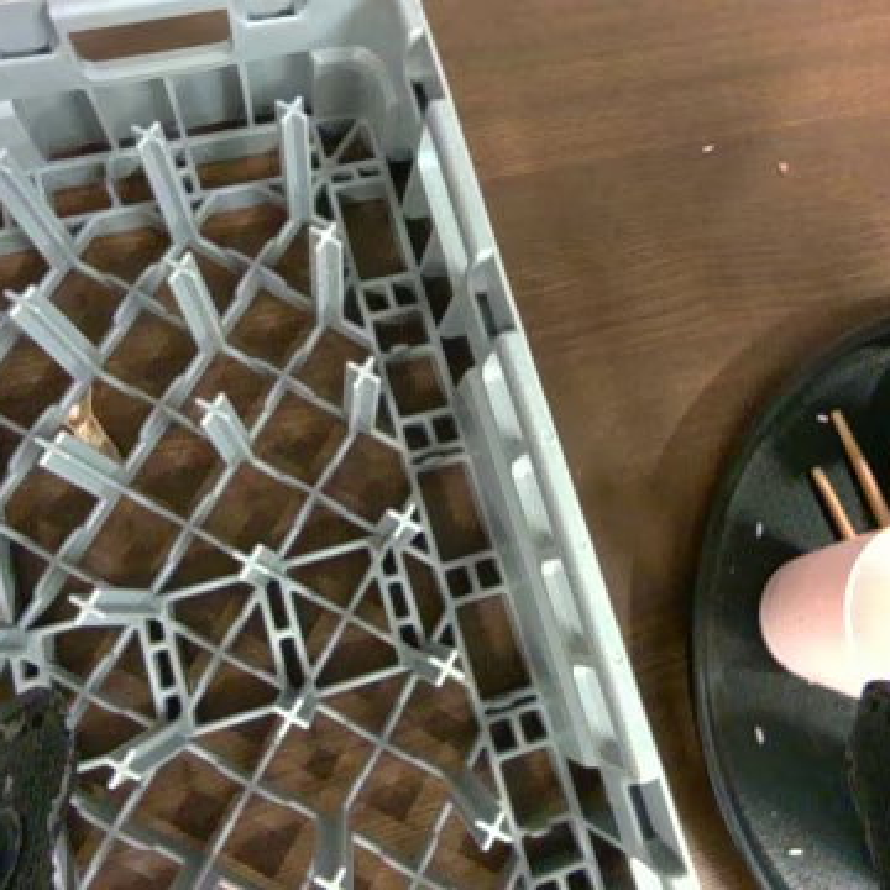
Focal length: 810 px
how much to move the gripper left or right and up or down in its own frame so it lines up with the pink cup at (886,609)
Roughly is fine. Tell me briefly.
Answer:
Move the gripper 158 mm right and 115 mm down.
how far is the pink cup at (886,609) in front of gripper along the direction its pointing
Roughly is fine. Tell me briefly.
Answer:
It's 173 mm.
